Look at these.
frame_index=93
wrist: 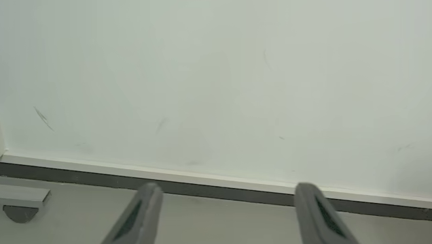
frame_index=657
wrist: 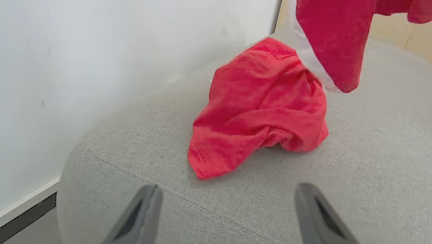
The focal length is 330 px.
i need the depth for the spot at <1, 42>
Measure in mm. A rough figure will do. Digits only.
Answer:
543
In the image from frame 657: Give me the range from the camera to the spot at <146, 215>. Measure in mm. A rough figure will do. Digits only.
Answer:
92
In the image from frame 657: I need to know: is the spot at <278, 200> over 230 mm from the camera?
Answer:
yes
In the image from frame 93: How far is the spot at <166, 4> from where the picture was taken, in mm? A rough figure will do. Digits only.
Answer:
647
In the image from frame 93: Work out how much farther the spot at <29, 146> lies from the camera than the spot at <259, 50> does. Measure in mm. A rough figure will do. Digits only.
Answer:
104
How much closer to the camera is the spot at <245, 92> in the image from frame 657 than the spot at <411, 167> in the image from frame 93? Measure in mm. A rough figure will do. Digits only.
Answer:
385
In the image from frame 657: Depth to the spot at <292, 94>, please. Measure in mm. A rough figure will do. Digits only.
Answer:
422
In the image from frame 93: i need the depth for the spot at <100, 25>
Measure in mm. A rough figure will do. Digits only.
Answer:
666
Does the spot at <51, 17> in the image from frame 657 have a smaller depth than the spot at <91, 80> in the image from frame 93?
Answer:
yes
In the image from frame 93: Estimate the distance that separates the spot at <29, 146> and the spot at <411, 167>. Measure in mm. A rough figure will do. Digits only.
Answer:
928
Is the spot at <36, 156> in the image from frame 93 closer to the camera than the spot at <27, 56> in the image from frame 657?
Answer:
no
